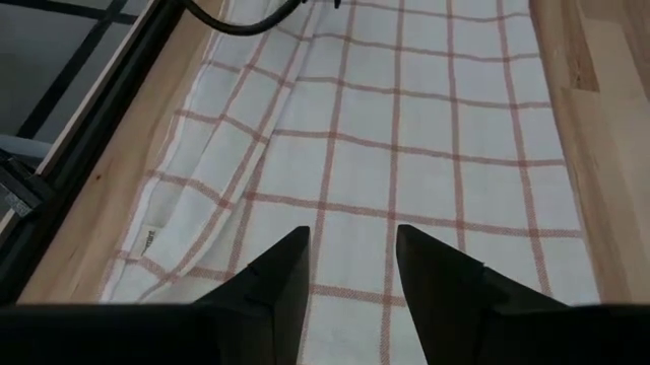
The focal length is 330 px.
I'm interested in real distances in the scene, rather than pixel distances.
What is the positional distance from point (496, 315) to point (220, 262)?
0.23 meters

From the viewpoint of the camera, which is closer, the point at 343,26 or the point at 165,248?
the point at 165,248

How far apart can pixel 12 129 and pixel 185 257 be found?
1712mm

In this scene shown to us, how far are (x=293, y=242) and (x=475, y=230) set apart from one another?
0.705 feet

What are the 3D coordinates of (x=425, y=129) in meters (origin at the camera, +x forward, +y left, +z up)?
(0.301, -0.089, 0.052)

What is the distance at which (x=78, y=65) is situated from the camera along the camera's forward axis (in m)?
1.57

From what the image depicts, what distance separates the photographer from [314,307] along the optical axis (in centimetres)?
23.5

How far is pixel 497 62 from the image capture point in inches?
13.38

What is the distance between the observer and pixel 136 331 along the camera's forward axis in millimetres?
35

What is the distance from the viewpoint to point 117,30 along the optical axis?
1690 millimetres

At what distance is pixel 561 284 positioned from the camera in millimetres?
244

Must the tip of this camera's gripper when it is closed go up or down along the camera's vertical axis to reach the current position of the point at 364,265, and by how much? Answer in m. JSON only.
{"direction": "down", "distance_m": 0.041}

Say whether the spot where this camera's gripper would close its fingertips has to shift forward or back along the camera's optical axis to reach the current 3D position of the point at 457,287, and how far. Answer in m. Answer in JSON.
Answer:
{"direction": "back", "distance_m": 0.041}

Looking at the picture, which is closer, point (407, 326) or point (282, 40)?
point (407, 326)

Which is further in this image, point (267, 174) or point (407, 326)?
point (267, 174)

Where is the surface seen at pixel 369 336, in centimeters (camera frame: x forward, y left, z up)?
(22.7, -2.9, -10.4)

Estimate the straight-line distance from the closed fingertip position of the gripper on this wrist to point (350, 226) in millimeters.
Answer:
153

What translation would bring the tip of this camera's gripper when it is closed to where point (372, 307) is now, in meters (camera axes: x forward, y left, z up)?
(0.126, -0.022, -0.069)

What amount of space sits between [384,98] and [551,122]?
6.30 inches

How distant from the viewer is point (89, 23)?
1.71 meters

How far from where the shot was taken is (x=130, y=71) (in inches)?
12.45

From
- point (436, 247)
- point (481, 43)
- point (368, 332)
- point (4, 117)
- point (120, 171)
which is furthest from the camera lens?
point (4, 117)

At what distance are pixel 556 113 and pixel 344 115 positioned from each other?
8.08 inches

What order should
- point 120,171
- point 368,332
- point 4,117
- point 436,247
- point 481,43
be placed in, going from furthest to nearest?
1. point 4,117
2. point 481,43
3. point 120,171
4. point 368,332
5. point 436,247

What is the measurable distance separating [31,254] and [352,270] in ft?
0.78

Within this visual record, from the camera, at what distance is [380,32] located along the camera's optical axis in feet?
1.15

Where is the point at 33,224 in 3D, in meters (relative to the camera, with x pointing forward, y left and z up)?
(0.241, 0.219, -0.029)
